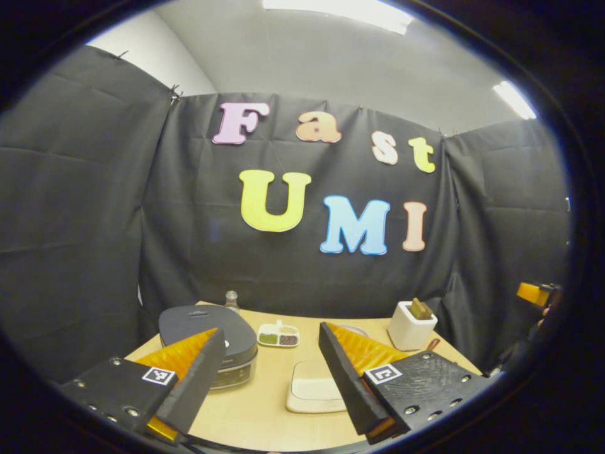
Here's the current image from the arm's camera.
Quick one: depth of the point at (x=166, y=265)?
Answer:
Approximately 83.0 cm
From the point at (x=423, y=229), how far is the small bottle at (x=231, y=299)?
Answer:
Approximately 112.2 cm
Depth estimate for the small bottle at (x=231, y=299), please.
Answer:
Approximately 64.8 cm
